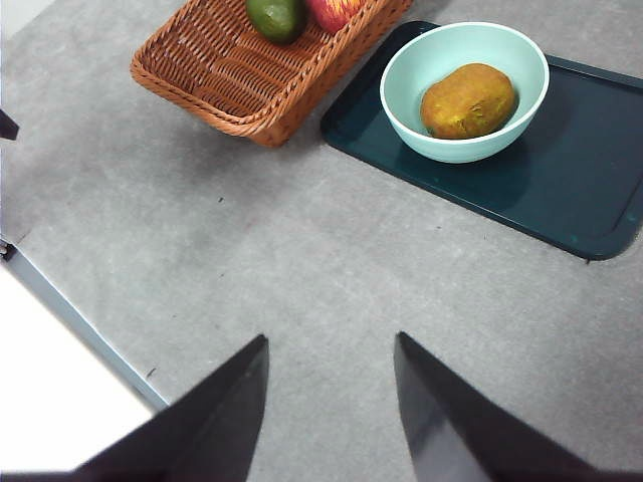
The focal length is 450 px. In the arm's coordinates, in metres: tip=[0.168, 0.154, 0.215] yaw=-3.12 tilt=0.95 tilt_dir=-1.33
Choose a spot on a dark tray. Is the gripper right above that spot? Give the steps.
Dark tray: pixel (566, 185)
Spot straight below the gripper: (418, 445)
Gap right in the image: about 0.126 m
Gap up in the image: about 0.173 m
Image right, in the arm's axes = (cos(yaw), sin(yaw)) = (cos(-3.12), sin(-3.12)) = (-1.000, -0.022)
Image up, in the arm's axes = (-sin(yaw), cos(yaw)) = (0.022, -1.000)
Move = gap right * image right + gap up * image up = 0.126 * (-1.000, -0.022) + 0.173 * (0.022, -1.000) = (-0.122, -0.176) m
Target = tip + move = (0.168, 0.154) + (-0.122, -0.176) = (0.046, -0.022) m
Distance to move = sqrt((-0.122)^2 + (-0.176)^2) = 0.214 m
Lined up (within 0.02 m)? 0.214 >= 0.02, so no
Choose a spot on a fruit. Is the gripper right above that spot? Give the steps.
Fruit: pixel (469, 104)
Spot straight below the gripper: (418, 445)
Gap right in the image: about 0.066 m
Gap up in the image: about 0.225 m
Image right, in the arm's axes = (cos(yaw), sin(yaw)) = (cos(-3.12), sin(-3.12)) = (-1.000, -0.022)
Image up, in the arm's axes = (-sin(yaw), cos(yaw)) = (0.022, -1.000)
Move = gap right * image right + gap up * image up = 0.066 * (-1.000, -0.022) + 0.225 * (0.022, -1.000) = (-0.061, -0.226) m
Target = tip + move = (0.168, 0.154) + (-0.061, -0.226) = (0.107, -0.072) m
Distance to move = sqrt((-0.061)^2 + (-0.226)^2) = 0.234 m
Lined up (within 0.02 m)? 0.234 >= 0.02, so no
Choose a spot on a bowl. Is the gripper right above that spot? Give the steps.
Bowl: pixel (432, 55)
Spot straight below the gripper: (418, 445)
Gap right in the image: about 0.045 m
Gap up in the image: about 0.289 m
Image right, in the arm's axes = (cos(yaw), sin(yaw)) = (cos(-3.12), sin(-3.12)) = (-1.000, -0.022)
Image up, in the arm's axes = (-sin(yaw), cos(yaw)) = (0.022, -1.000)
Move = gap right * image right + gap up * image up = 0.045 * (-1.000, -0.022) + 0.289 * (0.022, -1.000) = (-0.039, -0.290) m
Target = tip + move = (0.168, 0.154) + (-0.039, -0.290) = (0.129, -0.136) m
Distance to move = sqrt((-0.039)^2 + (-0.290)^2) = 0.293 m
Lined up (within 0.02 m)? 0.293 >= 0.02, so no
